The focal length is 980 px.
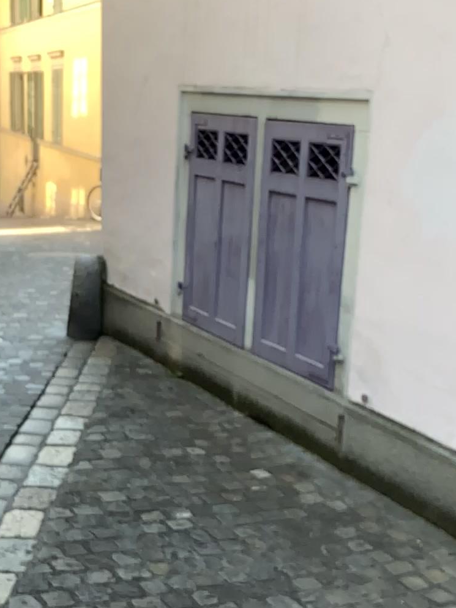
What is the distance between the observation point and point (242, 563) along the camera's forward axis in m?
3.25

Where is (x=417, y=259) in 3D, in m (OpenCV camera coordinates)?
(0.72, -0.17, 3.83)

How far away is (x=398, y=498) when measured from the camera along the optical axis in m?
3.90

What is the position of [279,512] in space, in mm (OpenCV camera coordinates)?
(198, 802, 3749)

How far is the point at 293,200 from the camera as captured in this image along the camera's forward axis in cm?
459

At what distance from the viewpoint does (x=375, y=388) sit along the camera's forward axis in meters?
4.11

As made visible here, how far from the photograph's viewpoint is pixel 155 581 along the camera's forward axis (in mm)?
3024

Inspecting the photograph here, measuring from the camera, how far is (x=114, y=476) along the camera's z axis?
3.90 meters

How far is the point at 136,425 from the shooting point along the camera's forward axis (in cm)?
459

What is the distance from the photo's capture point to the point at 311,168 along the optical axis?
4446 millimetres

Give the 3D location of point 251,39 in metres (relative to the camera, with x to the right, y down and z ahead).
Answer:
(0.11, -1.25, 4.76)

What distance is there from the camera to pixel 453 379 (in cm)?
370
